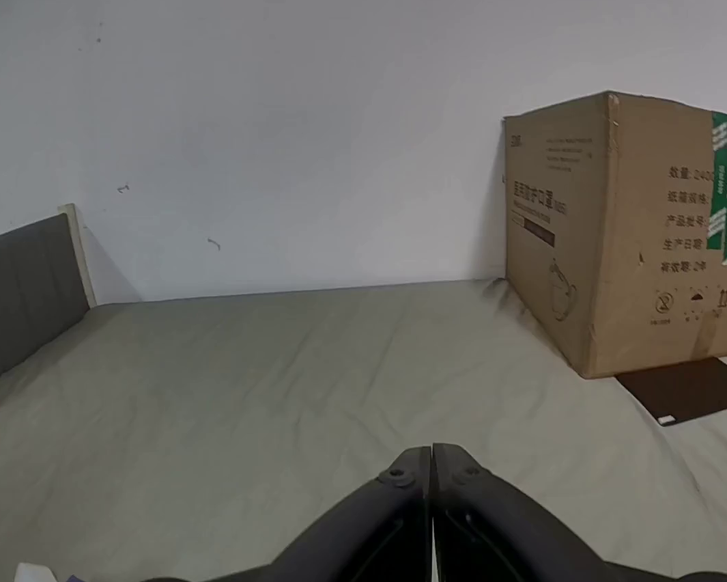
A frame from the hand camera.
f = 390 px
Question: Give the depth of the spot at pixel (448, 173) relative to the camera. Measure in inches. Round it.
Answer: 43 in

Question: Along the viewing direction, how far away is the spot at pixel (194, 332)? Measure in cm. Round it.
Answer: 98 cm

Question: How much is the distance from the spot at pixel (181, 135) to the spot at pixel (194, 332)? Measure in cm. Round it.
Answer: 61 cm

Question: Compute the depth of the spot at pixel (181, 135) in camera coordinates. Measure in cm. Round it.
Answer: 110 cm

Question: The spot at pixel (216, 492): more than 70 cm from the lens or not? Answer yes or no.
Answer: No

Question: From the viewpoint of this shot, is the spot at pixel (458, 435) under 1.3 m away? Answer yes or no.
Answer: Yes

